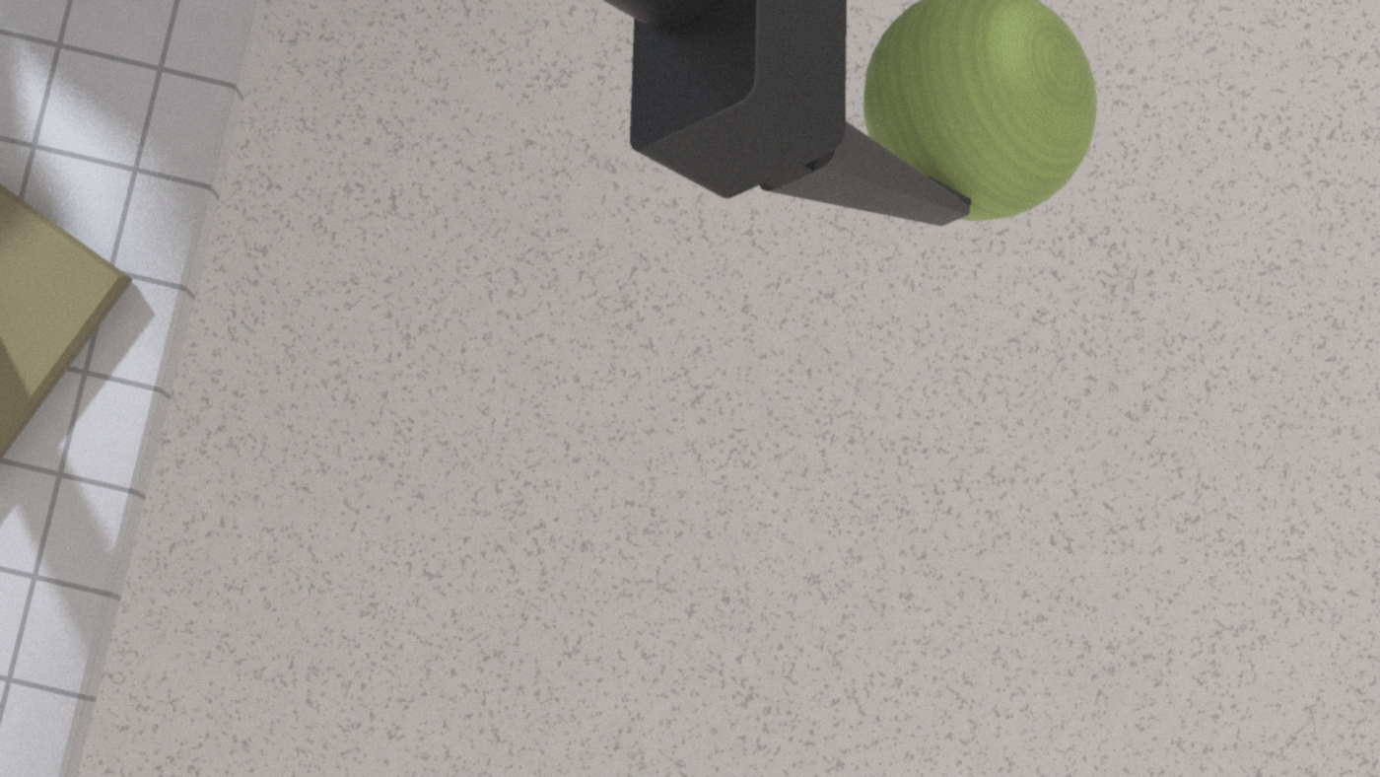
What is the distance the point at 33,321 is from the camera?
141.5 centimetres

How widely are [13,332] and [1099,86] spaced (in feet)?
2.869

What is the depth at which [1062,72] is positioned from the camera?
131.6cm

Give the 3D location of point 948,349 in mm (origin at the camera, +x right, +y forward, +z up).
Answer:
(121, 2171, 18)

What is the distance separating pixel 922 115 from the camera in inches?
51.55

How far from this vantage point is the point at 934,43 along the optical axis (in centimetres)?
131.1

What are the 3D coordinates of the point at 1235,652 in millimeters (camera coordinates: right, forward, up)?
(254, 2158, -123)

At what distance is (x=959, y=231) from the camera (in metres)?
2.176

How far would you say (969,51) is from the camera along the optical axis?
1307mm

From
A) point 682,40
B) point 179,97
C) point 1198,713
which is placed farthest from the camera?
point 1198,713

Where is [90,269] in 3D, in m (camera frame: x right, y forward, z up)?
(-0.184, 1.417, 0.036)

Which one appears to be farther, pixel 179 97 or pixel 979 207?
pixel 179 97

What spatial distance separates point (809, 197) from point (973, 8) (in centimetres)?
7.8

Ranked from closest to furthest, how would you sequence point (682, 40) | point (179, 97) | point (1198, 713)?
point (682, 40), point (179, 97), point (1198, 713)

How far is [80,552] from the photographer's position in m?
1.424

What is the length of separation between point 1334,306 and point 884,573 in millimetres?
246

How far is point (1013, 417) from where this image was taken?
216.8 cm

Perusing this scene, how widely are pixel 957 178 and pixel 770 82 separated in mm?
98

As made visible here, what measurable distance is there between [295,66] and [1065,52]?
2.994 feet

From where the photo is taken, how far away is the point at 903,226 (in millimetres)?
2176

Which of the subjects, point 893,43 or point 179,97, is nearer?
point 893,43

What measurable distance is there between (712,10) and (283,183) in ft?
3.095
